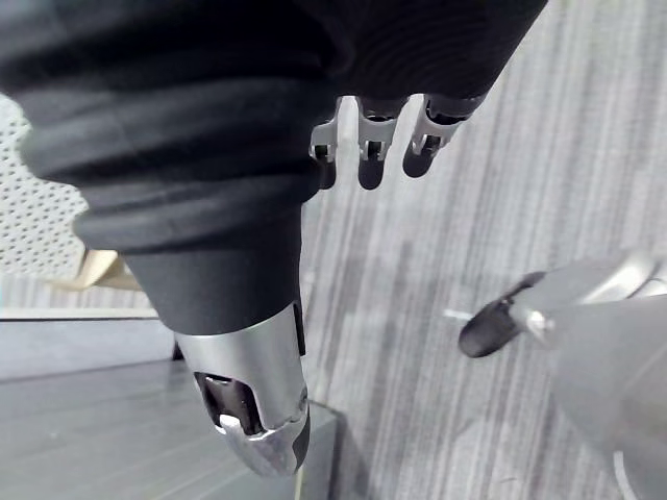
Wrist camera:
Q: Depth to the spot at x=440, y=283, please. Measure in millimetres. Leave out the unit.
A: 648
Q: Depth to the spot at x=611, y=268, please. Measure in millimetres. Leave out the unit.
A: 224
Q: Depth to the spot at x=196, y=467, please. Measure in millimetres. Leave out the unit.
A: 422
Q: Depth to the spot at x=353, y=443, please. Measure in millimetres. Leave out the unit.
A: 703
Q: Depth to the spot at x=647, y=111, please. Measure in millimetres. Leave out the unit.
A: 507
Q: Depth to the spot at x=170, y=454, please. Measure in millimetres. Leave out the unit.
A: 409
